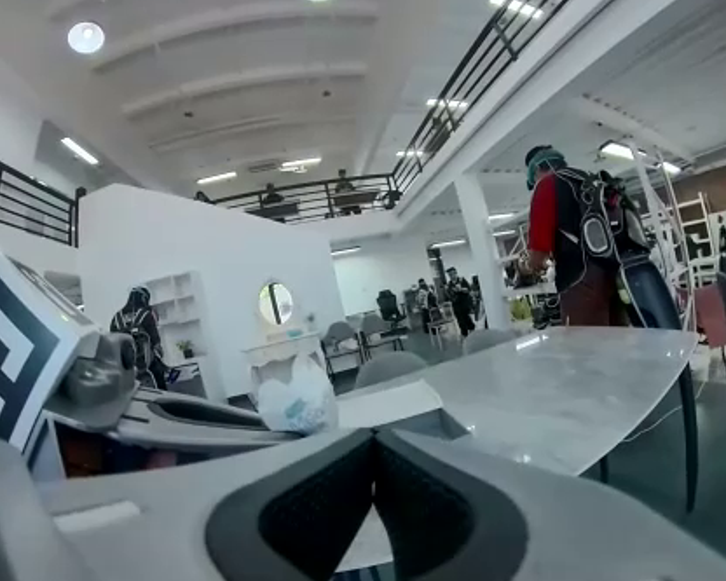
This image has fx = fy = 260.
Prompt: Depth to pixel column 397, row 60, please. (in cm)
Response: 382.6

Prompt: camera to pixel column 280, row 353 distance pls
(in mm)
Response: 3187

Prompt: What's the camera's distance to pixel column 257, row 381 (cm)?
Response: 314.8

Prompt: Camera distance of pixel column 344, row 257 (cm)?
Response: 522.9

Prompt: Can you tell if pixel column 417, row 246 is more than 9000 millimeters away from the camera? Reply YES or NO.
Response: NO

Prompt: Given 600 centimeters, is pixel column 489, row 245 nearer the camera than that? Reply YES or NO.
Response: YES

